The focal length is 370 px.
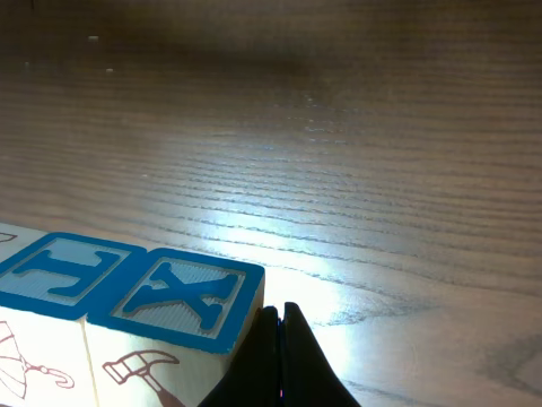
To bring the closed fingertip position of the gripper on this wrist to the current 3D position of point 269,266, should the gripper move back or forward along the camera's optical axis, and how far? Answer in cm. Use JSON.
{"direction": "forward", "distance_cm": 11.3}

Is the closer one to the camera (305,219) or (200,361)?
(200,361)

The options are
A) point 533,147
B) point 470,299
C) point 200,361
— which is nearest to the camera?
point 200,361

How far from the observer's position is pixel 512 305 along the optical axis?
0.188 metres

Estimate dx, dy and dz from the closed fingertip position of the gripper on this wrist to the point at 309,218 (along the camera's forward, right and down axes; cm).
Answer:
(10.1, 2.1, -2.6)

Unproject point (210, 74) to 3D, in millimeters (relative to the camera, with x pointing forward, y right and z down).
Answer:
(187, -31, -66)

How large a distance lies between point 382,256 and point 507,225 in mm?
61

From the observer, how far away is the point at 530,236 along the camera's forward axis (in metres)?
0.177

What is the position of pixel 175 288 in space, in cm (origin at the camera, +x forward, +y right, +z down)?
(9.3, -2.4, 2.2)

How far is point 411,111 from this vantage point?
173 millimetres

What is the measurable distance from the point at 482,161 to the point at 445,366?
11.6cm

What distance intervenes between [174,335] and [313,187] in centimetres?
12.6

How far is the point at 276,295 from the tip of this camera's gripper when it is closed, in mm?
119

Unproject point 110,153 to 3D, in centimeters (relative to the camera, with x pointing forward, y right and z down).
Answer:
(20.9, -9.2, -2.9)

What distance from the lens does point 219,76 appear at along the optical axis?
0.186 m

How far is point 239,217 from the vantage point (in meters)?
0.204

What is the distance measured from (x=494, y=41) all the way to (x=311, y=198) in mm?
108

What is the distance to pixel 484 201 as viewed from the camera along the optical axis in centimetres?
17.7

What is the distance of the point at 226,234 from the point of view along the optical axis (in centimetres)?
20.8

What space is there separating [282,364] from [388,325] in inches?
6.03

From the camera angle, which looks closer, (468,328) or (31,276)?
(31,276)

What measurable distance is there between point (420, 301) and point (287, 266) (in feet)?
0.242

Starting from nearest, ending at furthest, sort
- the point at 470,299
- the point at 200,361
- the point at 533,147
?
the point at 200,361
the point at 533,147
the point at 470,299

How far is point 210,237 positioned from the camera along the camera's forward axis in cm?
21.0

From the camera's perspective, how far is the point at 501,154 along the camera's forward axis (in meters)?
0.170

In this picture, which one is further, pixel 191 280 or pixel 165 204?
pixel 165 204

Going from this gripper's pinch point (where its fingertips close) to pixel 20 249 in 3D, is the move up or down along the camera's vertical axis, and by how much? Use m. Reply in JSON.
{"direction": "up", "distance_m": 0.021}
